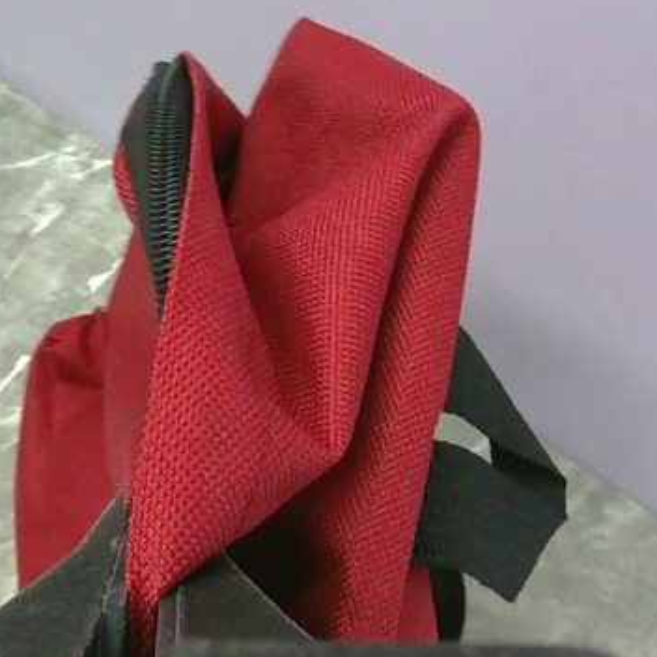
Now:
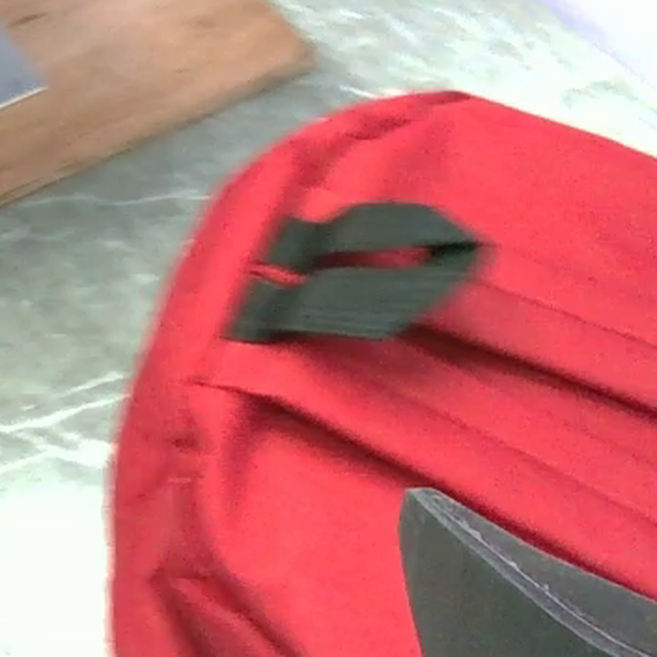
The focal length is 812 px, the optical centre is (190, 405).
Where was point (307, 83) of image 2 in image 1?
out of view
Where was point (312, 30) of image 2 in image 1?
out of view
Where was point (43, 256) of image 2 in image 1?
out of view
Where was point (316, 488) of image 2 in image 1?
out of view
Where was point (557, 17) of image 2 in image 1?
out of view
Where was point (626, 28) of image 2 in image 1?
out of view
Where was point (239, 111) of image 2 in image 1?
out of view
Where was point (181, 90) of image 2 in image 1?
out of view
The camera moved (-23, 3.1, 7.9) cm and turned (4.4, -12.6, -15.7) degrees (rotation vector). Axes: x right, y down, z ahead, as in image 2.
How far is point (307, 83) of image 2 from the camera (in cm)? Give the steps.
Match in image 1: out of view, so can't triangulate
Depth by eye ≈ 53.7 cm
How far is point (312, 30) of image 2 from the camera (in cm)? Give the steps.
Match in image 1: out of view, so can't triangulate
Depth by eye ≈ 55.9 cm
